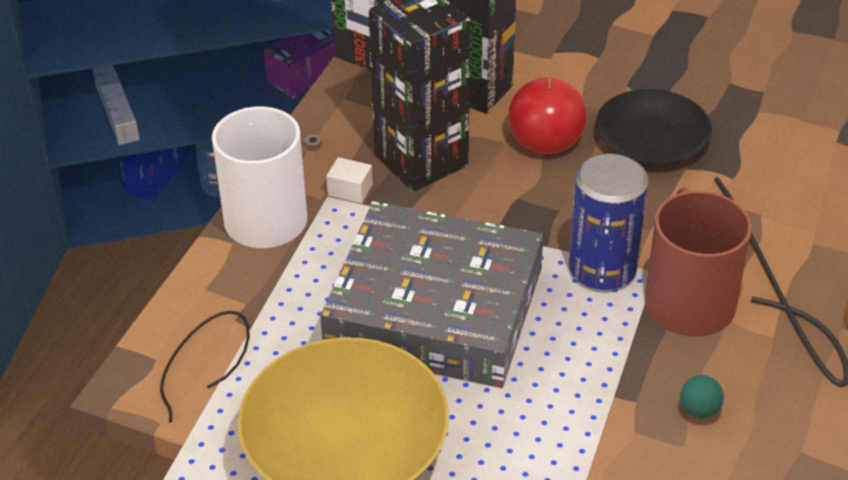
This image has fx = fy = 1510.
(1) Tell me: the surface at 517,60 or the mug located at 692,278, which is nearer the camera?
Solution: the mug located at 692,278
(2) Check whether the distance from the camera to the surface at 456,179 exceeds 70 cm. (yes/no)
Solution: yes
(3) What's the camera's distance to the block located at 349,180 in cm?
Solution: 152 cm
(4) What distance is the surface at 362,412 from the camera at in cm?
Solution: 133 cm
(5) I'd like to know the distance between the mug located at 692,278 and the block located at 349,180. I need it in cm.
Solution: 37 cm
